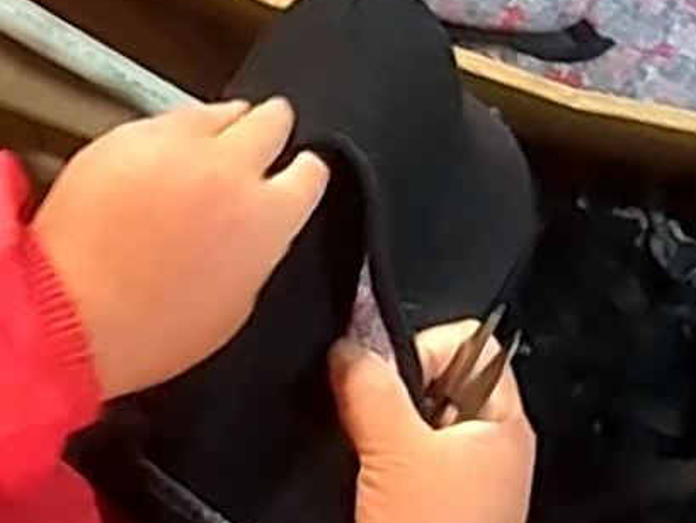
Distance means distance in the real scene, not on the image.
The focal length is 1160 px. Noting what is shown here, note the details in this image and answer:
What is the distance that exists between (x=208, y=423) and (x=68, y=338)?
7.2cm

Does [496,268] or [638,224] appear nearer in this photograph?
[496,268]

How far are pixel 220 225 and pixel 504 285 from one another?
0.639 feet

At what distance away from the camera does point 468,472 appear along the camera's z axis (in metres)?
0.411

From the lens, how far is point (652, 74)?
75.1cm

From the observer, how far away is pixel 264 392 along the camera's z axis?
43.2cm

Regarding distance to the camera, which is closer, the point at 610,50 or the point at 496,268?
the point at 496,268

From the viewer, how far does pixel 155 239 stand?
1.255 ft

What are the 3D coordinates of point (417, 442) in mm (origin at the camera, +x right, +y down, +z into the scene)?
(23, 62, 408)

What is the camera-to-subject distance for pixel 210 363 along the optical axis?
430 mm

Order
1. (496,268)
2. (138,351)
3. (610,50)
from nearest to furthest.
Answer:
1. (138,351)
2. (496,268)
3. (610,50)

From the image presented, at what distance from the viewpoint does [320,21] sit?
0.485 m

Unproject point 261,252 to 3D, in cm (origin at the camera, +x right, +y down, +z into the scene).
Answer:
(-3.0, -0.3, 40.2)

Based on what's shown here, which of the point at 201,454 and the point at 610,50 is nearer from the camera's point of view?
the point at 201,454

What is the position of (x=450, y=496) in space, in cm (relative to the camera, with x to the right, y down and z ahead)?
(3.4, 8.0, 40.8)

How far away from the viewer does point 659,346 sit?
2.698ft

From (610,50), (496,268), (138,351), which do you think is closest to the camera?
(138,351)

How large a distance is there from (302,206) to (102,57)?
318 millimetres

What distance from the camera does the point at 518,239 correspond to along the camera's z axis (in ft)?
1.756

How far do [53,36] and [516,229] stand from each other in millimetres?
311

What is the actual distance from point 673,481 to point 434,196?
198 mm

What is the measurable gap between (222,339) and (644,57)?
17.19 inches

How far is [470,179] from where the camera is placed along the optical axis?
1.643 feet
